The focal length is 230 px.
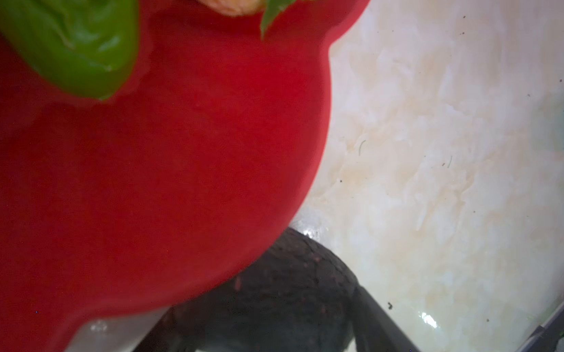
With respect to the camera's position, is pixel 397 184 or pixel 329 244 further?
pixel 397 184

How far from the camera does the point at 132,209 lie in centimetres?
6.5

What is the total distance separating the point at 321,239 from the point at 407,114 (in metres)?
0.101

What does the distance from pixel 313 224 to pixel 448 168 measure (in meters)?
0.129

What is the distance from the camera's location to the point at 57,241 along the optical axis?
2.37 inches

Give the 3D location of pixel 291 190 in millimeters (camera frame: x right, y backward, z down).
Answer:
(3, -68, 4)

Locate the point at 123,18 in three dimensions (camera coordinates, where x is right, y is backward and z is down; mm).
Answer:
(-43, -59, -40)

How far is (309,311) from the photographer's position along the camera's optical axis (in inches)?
3.06

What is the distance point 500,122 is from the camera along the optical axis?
0.701ft

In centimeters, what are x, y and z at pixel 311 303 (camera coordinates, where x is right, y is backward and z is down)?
(1.0, -7.9, 4.0)

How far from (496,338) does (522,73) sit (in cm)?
24.7

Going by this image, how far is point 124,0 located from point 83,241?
61 millimetres

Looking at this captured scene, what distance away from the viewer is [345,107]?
0.450 ft

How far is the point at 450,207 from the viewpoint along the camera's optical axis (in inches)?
7.59

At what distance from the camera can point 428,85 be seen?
0.550 feet

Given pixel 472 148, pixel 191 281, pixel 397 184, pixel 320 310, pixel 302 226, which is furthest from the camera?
pixel 472 148

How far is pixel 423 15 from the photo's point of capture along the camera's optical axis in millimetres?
159

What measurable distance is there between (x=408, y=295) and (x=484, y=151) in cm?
13.6

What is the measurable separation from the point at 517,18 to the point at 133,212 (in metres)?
0.326

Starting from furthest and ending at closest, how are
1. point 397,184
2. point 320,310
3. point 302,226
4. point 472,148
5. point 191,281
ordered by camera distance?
point 472,148
point 397,184
point 302,226
point 320,310
point 191,281

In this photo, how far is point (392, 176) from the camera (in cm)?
16.0

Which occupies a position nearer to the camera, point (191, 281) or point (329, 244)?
point (191, 281)
